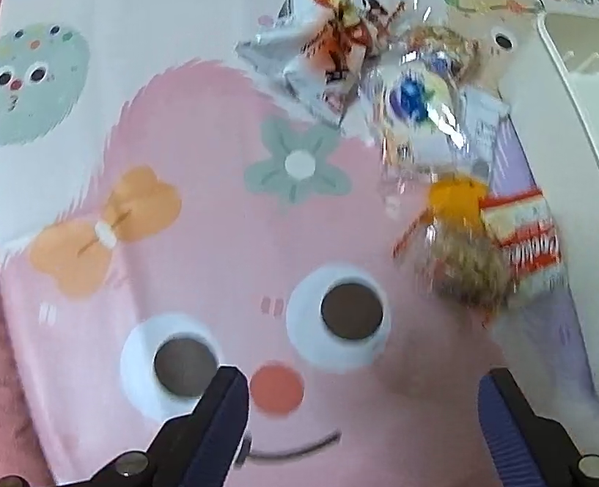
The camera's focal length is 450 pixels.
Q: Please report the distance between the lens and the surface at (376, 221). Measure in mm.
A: The camera's distance to the surface at (376, 221) comes out to 305 mm.
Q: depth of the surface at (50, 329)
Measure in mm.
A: In camera coordinates, the surface at (50, 329) has a depth of 264 mm.
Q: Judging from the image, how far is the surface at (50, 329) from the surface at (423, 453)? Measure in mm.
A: The straight-line distance between the surface at (50, 329) and the surface at (423, 453) is 264 mm.
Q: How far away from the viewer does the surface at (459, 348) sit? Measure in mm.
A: From the lens, the surface at (459, 348) is about 292 mm away.
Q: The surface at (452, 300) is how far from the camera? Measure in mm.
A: Along the camera's viewing axis, the surface at (452, 300) is 299 mm out.
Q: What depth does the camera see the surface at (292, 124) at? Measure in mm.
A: The range from the camera to the surface at (292, 124) is 314 mm.
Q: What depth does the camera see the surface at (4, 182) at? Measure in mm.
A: The surface at (4, 182) has a depth from the camera of 281 mm.
